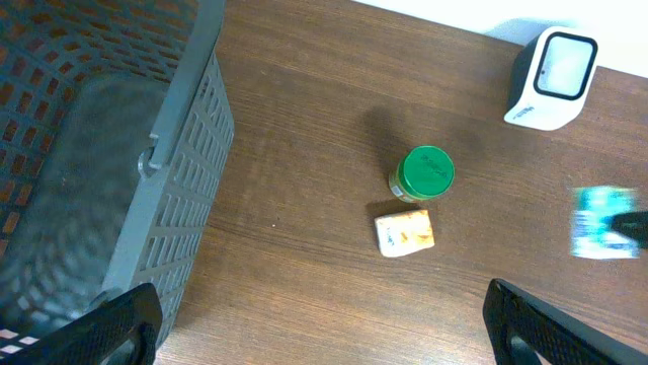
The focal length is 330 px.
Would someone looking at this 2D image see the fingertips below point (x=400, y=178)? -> yep
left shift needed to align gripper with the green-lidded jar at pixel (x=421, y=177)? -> nope
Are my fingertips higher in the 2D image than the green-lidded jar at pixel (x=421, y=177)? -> nope
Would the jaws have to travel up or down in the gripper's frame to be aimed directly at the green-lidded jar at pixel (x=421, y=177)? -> down
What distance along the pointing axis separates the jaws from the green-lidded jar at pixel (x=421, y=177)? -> 31.0 centimetres
